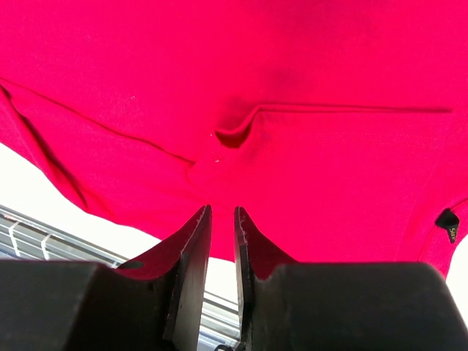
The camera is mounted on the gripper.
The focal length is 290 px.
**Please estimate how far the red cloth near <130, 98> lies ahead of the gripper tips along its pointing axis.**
approx. 0.10 metres

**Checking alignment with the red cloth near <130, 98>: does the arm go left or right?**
left

